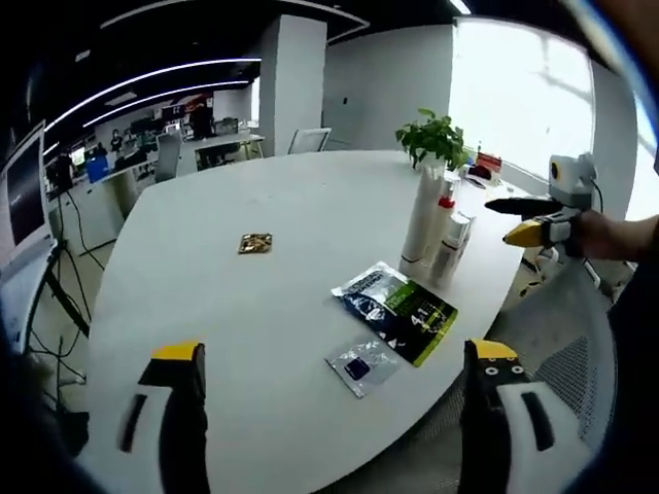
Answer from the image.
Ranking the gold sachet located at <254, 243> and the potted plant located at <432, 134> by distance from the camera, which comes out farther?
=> The potted plant.
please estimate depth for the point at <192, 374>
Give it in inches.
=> 2.5 in.
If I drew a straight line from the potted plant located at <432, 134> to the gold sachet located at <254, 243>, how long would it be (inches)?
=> 37.0 in.
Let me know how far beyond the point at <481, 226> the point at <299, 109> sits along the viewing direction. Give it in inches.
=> 77.8 in.
